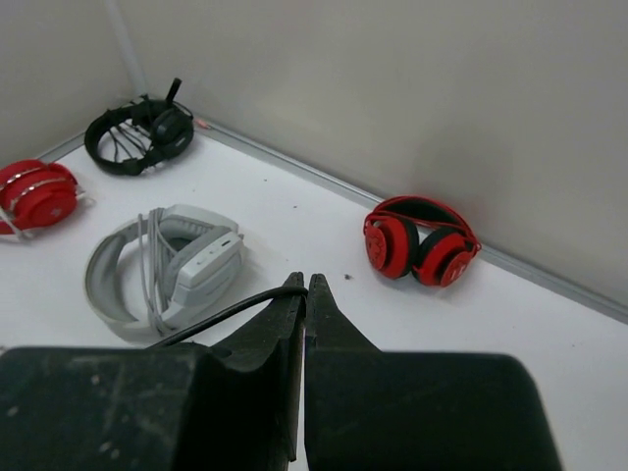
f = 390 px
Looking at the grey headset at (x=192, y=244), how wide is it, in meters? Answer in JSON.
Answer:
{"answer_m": 0.201}
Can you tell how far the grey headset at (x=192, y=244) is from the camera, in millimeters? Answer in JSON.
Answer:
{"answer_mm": 477}
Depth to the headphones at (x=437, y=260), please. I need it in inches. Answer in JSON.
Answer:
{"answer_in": 20.4}
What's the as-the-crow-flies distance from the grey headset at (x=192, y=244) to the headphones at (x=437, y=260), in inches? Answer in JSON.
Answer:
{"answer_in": 12.5}
